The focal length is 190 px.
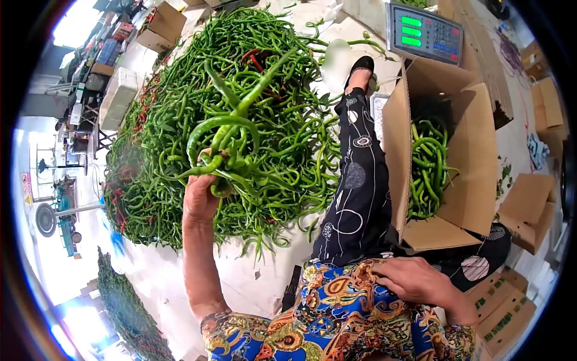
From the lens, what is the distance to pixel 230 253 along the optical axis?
0.827m

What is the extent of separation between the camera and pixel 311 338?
198 mm

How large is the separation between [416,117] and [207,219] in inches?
21.67

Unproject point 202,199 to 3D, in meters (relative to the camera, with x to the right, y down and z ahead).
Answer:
(-0.152, 0.028, 0.281)

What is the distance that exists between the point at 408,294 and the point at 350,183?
0.764ft

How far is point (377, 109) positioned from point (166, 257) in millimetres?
1406

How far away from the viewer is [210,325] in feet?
0.721

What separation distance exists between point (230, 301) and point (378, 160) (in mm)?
1060

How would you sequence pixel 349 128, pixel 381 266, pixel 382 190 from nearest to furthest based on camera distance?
pixel 381 266 < pixel 382 190 < pixel 349 128

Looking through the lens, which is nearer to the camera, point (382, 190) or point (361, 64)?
point (382, 190)

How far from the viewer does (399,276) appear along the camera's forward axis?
0.232 meters

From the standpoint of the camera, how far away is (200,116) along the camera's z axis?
607mm

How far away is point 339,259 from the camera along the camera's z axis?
15.04 inches

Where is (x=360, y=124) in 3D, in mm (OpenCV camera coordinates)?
(148, -130, 379)

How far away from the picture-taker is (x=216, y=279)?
326 millimetres

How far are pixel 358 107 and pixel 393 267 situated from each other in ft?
1.234

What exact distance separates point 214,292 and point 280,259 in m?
0.483

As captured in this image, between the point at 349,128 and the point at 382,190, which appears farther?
the point at 349,128

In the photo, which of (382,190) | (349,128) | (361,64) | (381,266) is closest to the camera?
(381,266)

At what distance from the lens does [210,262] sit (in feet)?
1.051

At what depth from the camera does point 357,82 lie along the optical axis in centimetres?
53.1

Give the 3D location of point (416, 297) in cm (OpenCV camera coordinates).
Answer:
(19.6, 18.5, 20.3)
